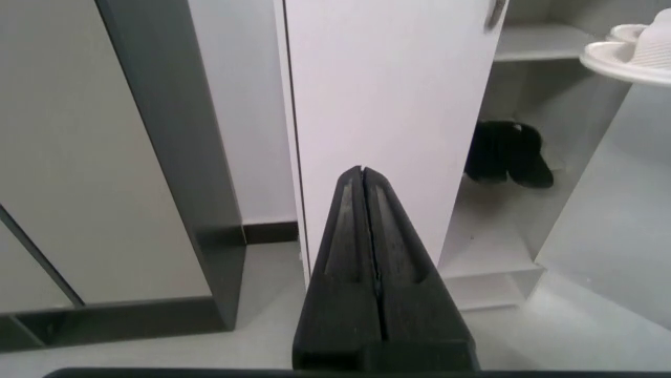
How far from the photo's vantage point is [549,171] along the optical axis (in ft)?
1.932

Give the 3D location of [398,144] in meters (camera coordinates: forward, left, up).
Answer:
(0.468, -0.090, 0.068)

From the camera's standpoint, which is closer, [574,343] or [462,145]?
[462,145]

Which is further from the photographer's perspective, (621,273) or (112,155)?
(621,273)

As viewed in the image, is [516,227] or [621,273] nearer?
[621,273]

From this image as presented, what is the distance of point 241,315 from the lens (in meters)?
0.786

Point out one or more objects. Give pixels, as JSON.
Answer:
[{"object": "white slippers", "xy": [634, 53]}]

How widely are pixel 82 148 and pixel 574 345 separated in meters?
0.962

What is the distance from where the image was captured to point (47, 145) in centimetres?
42.6

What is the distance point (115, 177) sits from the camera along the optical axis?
45.9 centimetres

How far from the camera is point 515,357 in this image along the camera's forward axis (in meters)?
0.719

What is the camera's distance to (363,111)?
429 mm

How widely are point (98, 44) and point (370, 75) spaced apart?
11.31 inches

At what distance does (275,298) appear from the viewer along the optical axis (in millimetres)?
817

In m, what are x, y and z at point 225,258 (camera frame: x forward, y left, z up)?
(0.716, 0.218, -0.131)

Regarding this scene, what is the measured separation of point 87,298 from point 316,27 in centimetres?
61.7

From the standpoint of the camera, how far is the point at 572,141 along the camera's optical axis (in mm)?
591

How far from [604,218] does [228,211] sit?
70.4 centimetres
